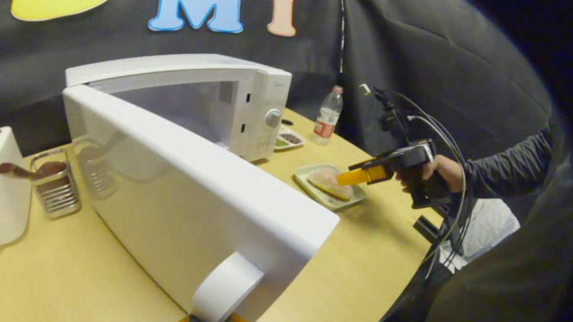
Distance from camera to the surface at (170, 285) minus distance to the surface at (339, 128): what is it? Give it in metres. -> -1.170
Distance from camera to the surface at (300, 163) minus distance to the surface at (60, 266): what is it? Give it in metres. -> 0.492
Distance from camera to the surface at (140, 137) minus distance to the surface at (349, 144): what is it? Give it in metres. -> -0.838
